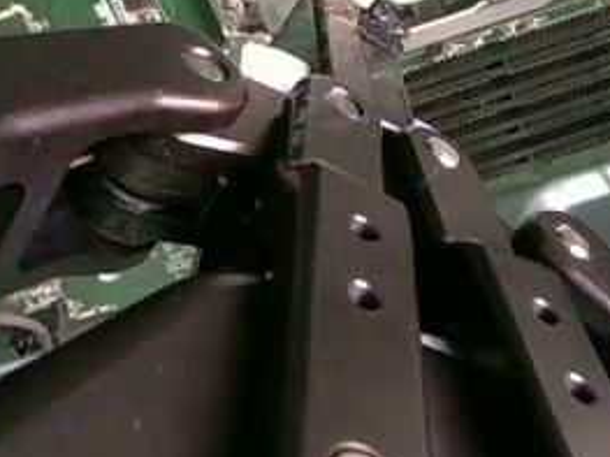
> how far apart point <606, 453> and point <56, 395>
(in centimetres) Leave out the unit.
4.5
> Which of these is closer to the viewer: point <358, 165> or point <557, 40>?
point <358, 165>
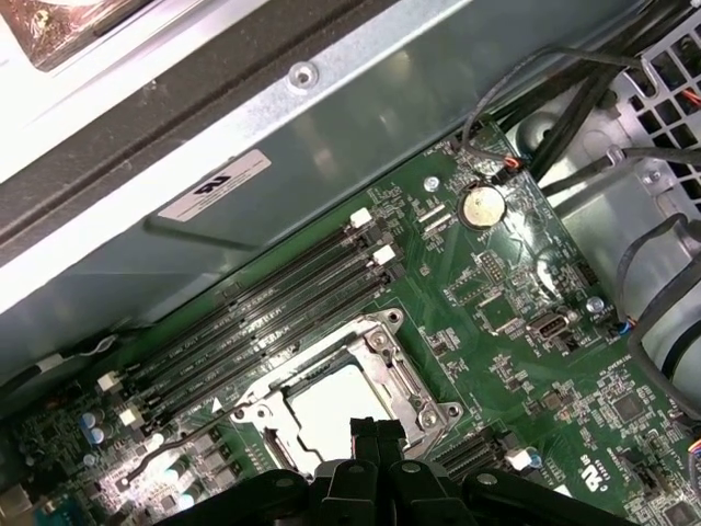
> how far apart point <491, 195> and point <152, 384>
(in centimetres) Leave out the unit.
19.7
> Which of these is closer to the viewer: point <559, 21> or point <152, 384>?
point <559, 21>
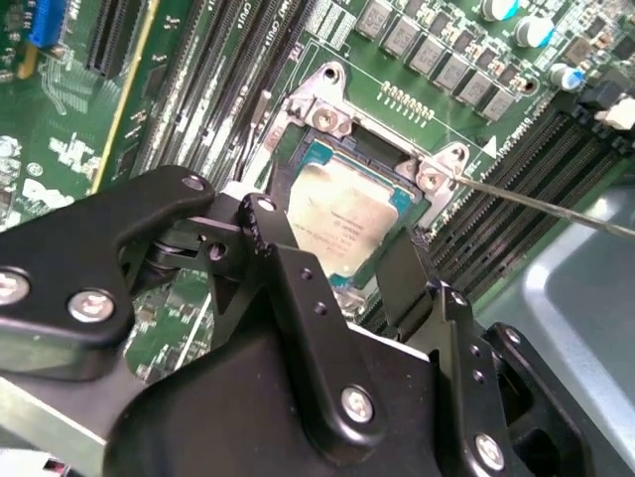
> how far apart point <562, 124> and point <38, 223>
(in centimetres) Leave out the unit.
16.2
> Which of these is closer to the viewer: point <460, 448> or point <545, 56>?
point <460, 448>
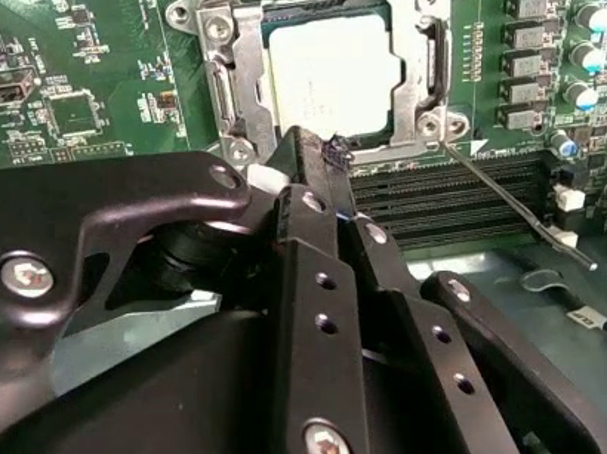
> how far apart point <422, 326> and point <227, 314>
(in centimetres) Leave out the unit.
3.2
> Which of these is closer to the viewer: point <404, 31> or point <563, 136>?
point <404, 31>
